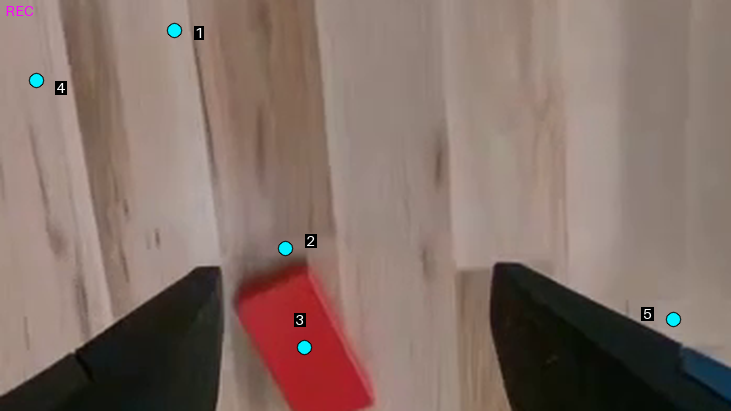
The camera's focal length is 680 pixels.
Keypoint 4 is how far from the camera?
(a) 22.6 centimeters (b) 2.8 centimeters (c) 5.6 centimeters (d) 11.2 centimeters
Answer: a
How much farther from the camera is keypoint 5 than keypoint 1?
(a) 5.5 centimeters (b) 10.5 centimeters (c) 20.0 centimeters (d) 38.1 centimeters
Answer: a
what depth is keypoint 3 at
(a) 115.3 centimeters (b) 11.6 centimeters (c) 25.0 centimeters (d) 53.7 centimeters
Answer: c
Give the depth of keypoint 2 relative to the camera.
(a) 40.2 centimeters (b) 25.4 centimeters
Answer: b
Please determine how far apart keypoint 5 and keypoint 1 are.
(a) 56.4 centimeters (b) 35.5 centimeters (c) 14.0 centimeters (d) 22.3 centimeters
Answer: d
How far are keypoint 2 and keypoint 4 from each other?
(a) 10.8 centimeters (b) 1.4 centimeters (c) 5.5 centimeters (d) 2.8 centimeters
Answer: a
